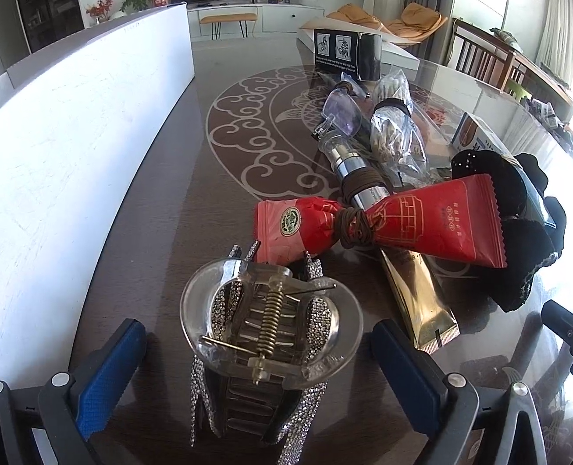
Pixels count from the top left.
Q: Depth check: is point (67, 253) in front of the table seen at (176, 213) from the camera's point of view? Answer yes or no.
A: yes
Q: i need the depth for the hair clip seen at (270, 336)
A: around 76 mm
Q: Which is farther from the spot the photo was taken from, point (357, 376) or point (28, 294)?
A: point (357, 376)
Q: How far is it from the hair clip seen at (270, 336) over to the table seen at (176, 213)?
A: around 103 mm
Q: Give the 3D distance separating point (67, 253) and point (357, 376).
A: around 143 mm
